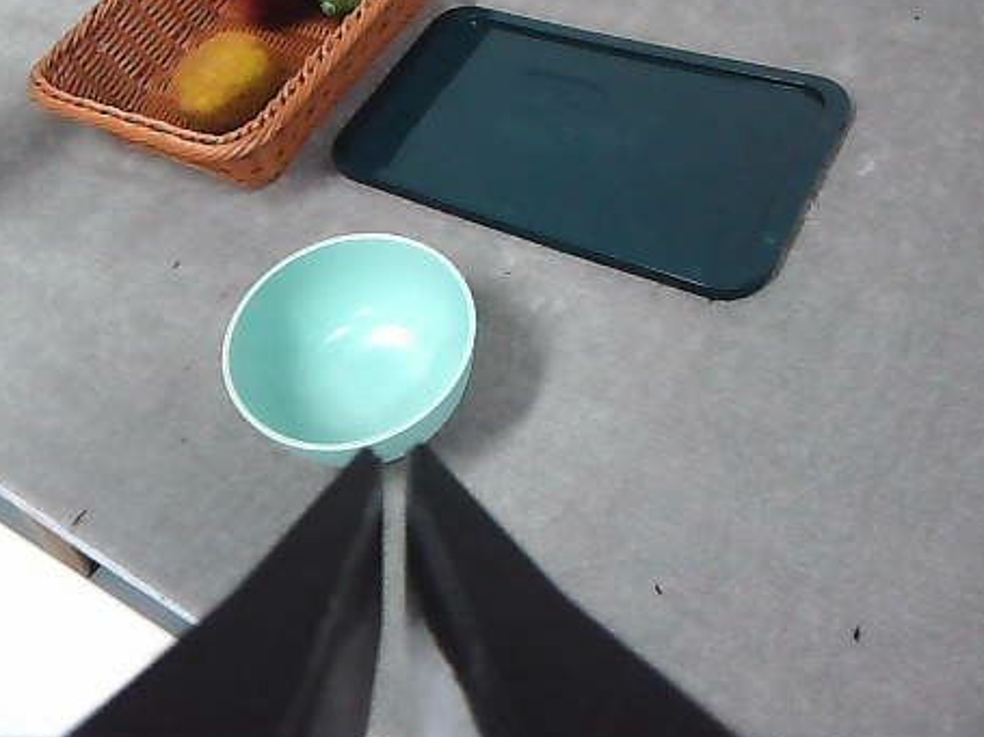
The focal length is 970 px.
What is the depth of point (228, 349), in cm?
46.5
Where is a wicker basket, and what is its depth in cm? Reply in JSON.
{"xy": [104, 76], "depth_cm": 66.0}
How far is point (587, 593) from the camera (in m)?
0.406
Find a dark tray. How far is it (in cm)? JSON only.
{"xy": [662, 163], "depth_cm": 54.4}
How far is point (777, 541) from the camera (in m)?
0.404
